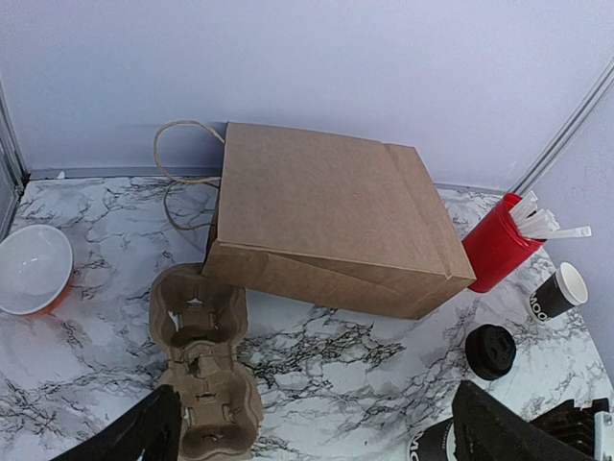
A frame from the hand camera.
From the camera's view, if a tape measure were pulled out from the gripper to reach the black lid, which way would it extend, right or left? Right
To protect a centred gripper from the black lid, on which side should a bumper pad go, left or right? Right
